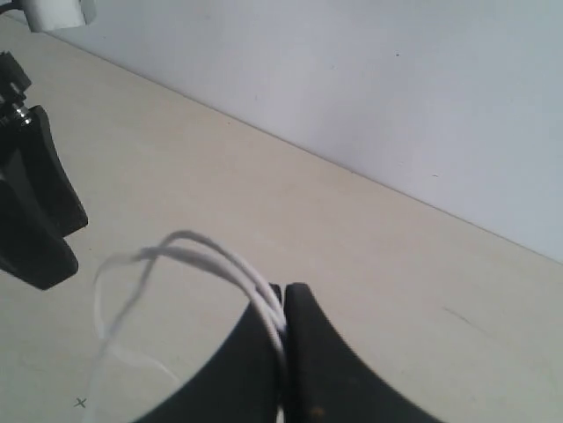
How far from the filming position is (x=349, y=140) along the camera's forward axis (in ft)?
1.762

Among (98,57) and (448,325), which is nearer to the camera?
(448,325)

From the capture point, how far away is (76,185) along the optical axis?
48.6 centimetres

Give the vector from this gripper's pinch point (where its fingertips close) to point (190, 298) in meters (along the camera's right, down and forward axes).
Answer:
(-0.087, 0.063, 0.292)

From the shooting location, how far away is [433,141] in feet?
1.586

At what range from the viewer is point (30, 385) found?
1.111 ft

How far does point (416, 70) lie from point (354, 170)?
17.0 centimetres

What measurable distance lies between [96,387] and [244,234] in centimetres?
19.9

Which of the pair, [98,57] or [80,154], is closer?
[80,154]

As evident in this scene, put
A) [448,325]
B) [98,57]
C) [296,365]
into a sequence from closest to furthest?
1. [296,365]
2. [448,325]
3. [98,57]

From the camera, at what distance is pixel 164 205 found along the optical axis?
0.485 meters

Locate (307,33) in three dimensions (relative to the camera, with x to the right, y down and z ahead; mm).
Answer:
(29, -172, 463)

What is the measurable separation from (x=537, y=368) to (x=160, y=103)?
21.48 inches

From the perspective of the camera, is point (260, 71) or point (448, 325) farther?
point (260, 71)

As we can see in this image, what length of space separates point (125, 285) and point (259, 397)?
0.376 meters

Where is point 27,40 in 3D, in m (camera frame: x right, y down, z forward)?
(-0.387, -0.238, 0.670)

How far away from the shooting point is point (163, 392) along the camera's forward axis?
0.351m

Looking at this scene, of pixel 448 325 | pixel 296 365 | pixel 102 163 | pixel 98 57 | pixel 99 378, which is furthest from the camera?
pixel 98 57

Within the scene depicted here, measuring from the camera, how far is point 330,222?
0.507 metres

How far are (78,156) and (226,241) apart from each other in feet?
0.695

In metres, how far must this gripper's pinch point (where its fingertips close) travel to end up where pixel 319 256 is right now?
0.353

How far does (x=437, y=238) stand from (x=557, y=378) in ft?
0.581

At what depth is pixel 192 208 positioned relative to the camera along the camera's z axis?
1.603 ft

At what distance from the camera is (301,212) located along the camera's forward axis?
511 mm

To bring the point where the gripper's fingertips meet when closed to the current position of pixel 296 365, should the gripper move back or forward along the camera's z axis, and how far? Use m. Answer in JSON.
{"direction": "back", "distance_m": 0.039}

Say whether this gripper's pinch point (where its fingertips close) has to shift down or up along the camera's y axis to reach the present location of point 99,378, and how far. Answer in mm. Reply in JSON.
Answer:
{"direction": "down", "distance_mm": 112}

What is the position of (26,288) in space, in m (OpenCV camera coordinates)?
(-0.228, 0.083, 0.394)
